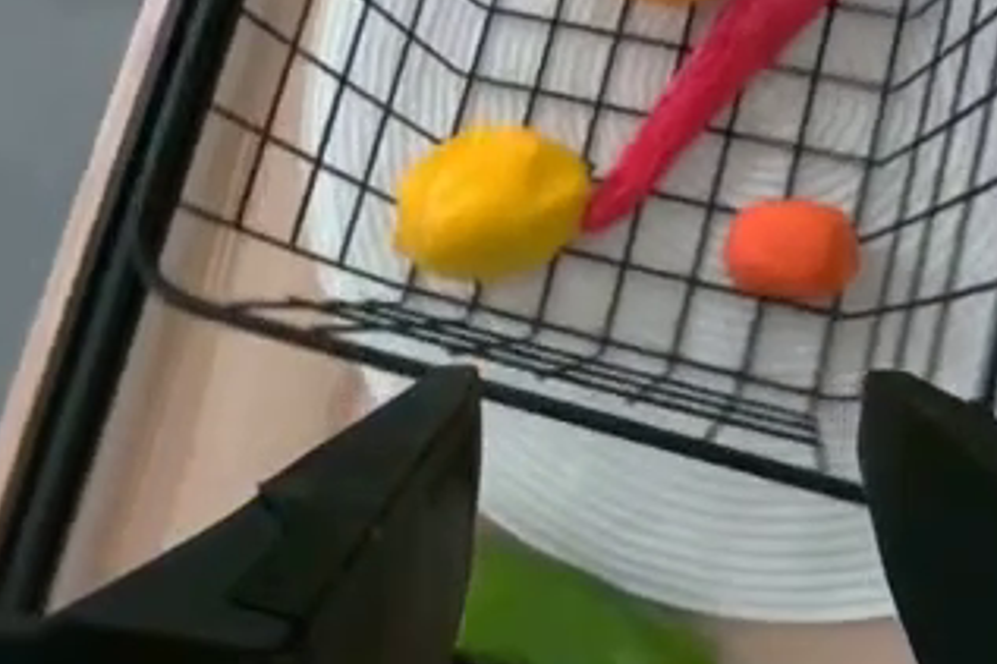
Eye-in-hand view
Question: Suppose the picture is reflected across a vertical line. Would the lemon then sit to the left or right of the red pepper located at column 724, row 51? Answer in JSON.
Answer: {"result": "right"}

Question: If a person described the lemon as being to the left of the red pepper located at column 724, row 51 here, did they get it right? Answer in JSON.
Answer: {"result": "yes"}

